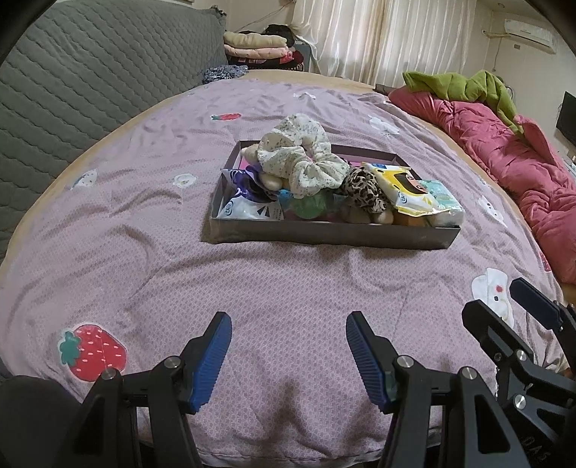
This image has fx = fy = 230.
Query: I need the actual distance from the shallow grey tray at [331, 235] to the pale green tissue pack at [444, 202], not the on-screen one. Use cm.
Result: 15.3
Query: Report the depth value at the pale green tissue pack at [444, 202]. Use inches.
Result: 9.2
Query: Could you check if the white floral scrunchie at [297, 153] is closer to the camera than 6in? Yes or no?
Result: no
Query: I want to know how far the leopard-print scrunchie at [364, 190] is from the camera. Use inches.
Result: 8.0
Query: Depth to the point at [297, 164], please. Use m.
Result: 0.208
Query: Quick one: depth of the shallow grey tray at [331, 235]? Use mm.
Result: 228
